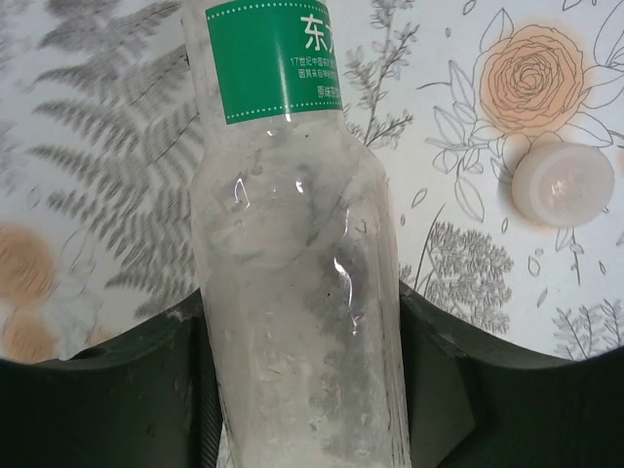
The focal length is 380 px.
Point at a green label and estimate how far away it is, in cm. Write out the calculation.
Position in the image: (278, 58)
Endpoints: (216, 65), (332, 48)
Apparent size = sqrt((332 - 216)**2 + (65 - 48)**2) = 117 px
Real size ~ 3.0 cm
Distance from the camera = focal length * real size / apparent size = 380 * 3.0 / 117 = 9.7 cm
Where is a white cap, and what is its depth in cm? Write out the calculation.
Position in the image: (563, 185)
Endpoints: (553, 226), (572, 143)
Apparent size = sqrt((572 - 553)**2 + (226 - 143)**2) = 85 px
Real size ~ 3.1 cm
Distance from the camera = focal length * real size / apparent size = 380 * 3.1 / 85 = 13.9 cm
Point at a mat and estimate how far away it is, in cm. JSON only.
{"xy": [97, 147], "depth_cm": 16.2}
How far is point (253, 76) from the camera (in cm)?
9.1
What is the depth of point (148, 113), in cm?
15.7
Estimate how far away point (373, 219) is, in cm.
9.7
